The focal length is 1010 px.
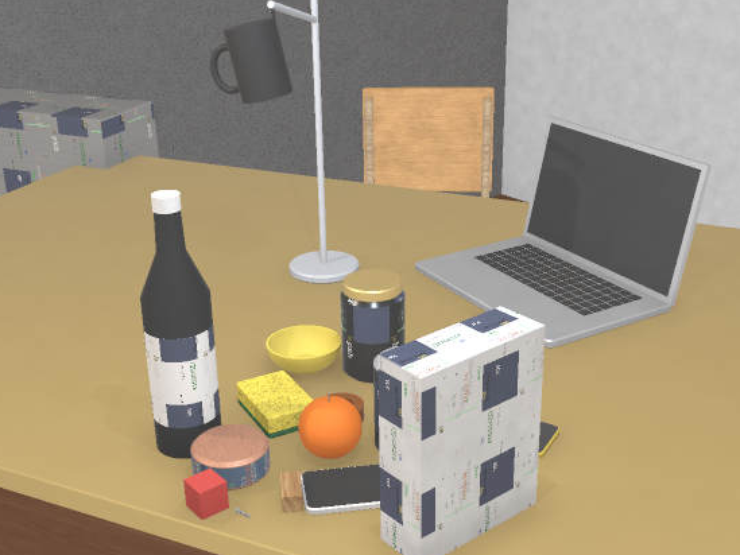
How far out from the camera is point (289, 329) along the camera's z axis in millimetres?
1361

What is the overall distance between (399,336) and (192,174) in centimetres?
100.1

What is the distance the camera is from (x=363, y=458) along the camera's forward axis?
113.3 cm

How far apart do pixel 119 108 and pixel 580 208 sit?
1123 millimetres

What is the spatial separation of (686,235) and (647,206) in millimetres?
84

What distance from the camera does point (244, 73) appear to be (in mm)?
1314

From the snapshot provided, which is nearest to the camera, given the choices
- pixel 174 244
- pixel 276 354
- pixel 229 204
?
pixel 174 244

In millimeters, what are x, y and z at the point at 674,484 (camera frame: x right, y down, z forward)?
(322, 219, 1081)

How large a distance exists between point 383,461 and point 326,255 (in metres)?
0.704

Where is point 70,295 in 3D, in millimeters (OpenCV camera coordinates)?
(-465, 28, 1563)

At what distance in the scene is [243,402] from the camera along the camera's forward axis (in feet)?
4.037

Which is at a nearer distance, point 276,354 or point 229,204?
point 276,354

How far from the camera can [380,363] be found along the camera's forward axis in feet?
3.022

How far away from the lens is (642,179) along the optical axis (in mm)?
1508

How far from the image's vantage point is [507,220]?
184.2 centimetres

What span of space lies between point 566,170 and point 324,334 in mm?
536

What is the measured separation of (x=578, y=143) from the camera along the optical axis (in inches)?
63.74

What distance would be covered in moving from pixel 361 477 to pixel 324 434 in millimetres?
61

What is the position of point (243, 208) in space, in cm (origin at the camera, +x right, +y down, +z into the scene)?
(-24.3, -13.3, 193.2)

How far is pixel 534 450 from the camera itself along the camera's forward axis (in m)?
1.022

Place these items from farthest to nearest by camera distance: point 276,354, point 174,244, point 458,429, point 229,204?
point 229,204, point 276,354, point 174,244, point 458,429

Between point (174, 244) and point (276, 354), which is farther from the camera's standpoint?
point (276, 354)
